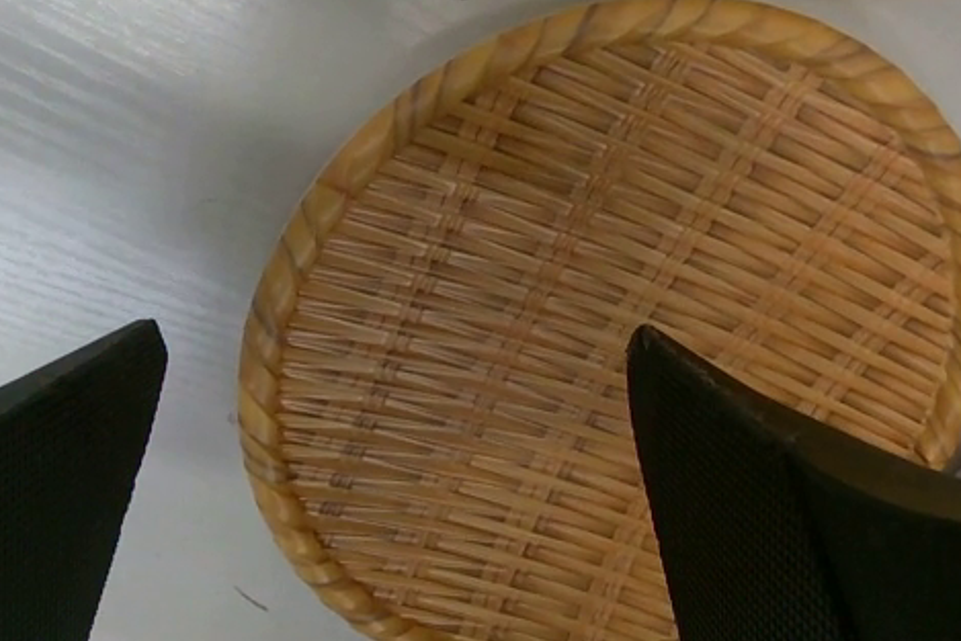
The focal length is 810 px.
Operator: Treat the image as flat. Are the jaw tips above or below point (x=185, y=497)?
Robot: above
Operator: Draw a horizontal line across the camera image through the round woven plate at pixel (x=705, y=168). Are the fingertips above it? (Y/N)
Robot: N
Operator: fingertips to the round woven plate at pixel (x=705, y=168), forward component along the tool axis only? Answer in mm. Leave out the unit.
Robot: 43
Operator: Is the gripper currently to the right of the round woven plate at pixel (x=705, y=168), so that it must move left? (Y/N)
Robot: N
